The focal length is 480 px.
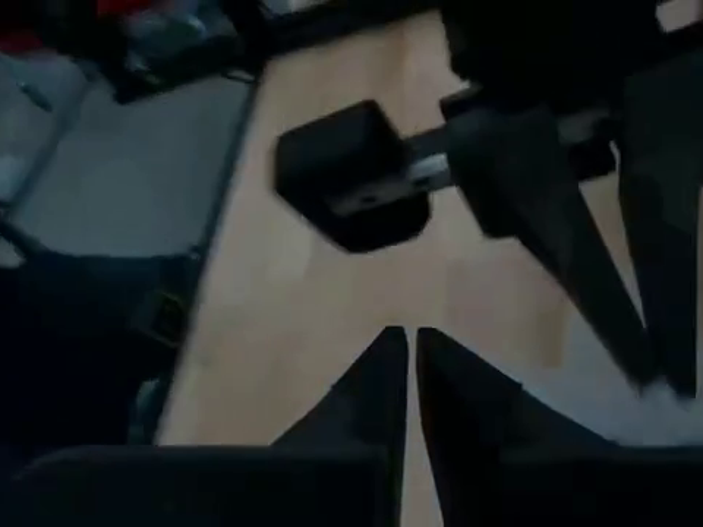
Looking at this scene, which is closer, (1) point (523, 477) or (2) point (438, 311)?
(1) point (523, 477)

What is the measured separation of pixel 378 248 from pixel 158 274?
0.336 m

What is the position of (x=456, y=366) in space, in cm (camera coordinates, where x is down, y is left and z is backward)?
(1.8, -1.8, -8.2)

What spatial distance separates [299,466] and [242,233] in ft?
1.601

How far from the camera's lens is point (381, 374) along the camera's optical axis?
0.079m

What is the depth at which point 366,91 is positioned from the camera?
557 mm

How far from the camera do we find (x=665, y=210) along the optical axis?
4.53 inches

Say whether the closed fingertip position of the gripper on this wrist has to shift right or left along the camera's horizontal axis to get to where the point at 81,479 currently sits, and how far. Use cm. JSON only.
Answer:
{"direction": "left", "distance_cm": 3.3}

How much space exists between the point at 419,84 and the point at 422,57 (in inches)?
1.86

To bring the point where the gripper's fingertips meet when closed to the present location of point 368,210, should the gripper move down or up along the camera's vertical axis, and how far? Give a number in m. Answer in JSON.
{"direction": "up", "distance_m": 0.040}

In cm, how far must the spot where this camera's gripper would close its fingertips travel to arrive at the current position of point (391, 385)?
3.5

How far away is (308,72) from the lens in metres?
0.624

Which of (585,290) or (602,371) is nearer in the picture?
(585,290)

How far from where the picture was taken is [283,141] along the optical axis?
0.160 metres

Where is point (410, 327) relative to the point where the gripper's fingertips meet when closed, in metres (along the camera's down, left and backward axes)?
(0.031, -0.034, -0.267)

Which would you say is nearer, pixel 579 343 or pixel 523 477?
pixel 523 477

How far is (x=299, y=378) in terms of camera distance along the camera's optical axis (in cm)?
38.9

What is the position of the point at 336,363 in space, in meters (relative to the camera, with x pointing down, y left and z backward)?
(0.081, 0.012, -0.384)

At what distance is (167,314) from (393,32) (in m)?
0.434

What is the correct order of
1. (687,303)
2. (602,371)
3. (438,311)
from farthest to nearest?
(438,311) → (602,371) → (687,303)

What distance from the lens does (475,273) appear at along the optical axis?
0.380 m

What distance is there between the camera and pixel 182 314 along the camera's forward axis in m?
0.459

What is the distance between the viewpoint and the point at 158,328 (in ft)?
1.409

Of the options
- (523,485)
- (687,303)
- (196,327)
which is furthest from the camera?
(196,327)

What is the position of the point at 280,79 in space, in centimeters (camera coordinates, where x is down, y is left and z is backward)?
(-24.6, 9.5, -63.9)

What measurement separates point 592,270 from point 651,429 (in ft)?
0.727

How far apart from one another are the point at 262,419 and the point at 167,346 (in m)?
0.124
